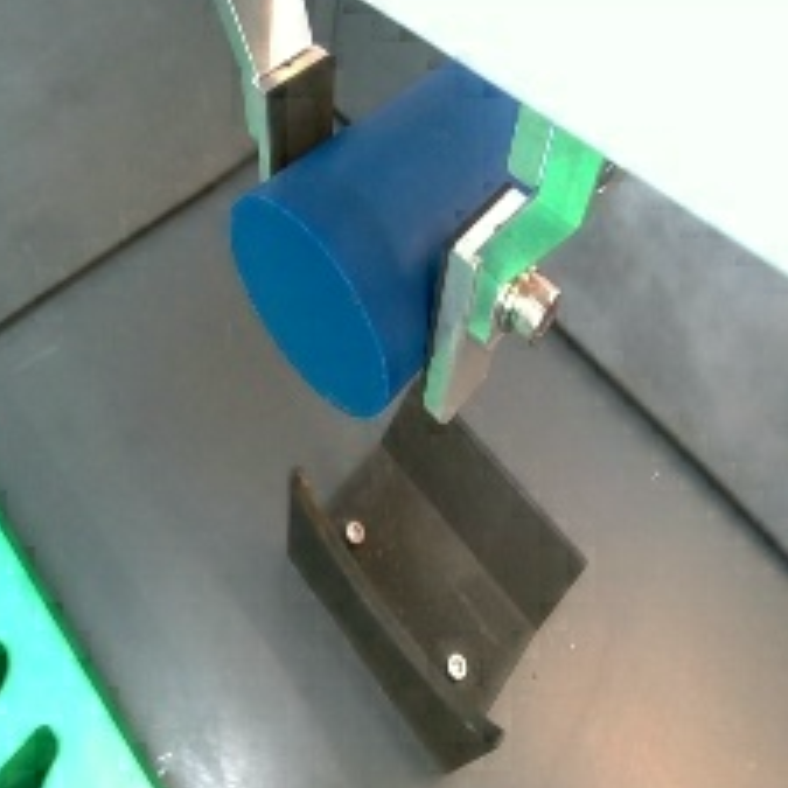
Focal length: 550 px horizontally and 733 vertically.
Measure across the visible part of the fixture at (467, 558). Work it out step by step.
True size ≈ 11.4 cm
Edges: (352, 644), (537, 506)
Size in pixels = sqrt((537 - 352)^2 + (644 - 506)^2) = 231 px
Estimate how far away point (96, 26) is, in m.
0.36
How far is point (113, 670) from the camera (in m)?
0.28
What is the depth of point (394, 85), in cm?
43.8
